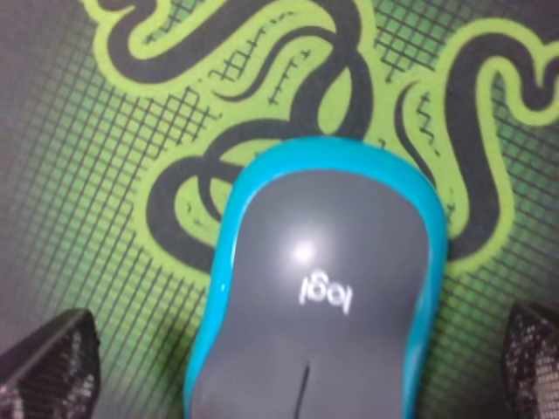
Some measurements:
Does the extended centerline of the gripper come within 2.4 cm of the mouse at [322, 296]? yep
